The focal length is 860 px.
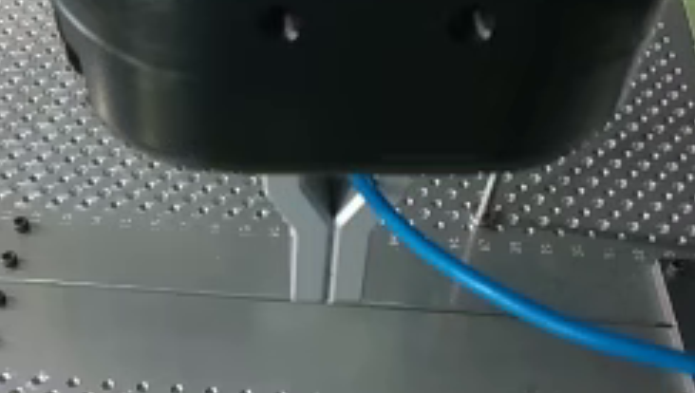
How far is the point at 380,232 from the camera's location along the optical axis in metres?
0.583

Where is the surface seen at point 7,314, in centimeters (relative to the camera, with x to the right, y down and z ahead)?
(-20.6, 7.2, 50.7)

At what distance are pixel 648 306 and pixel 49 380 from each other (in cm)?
36.9

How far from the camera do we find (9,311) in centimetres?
50.8

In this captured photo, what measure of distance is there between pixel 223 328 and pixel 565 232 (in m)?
0.242

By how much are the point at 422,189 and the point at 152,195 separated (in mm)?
188

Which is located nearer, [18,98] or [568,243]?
[568,243]

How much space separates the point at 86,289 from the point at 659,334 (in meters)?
0.354

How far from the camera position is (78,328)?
50.5 centimetres

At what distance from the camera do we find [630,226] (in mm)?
607

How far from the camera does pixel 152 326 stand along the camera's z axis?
0.513 metres

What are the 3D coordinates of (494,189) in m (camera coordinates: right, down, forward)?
(0.096, -0.004, 0.585)

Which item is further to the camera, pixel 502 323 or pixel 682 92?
pixel 682 92

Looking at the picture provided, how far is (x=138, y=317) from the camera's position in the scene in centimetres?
51.6

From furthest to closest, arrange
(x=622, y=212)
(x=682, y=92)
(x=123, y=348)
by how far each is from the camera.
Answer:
(x=682, y=92)
(x=622, y=212)
(x=123, y=348)

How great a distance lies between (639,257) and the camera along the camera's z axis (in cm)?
58.9

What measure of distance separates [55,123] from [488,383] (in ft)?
1.171

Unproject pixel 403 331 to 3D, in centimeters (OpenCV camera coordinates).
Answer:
(3.4, 8.2, 52.9)

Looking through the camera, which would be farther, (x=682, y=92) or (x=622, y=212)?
(x=682, y=92)

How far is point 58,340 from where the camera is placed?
49.8cm

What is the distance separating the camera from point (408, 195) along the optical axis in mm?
608

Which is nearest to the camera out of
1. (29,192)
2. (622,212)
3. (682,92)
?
(29,192)

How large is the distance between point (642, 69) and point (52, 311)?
498 millimetres
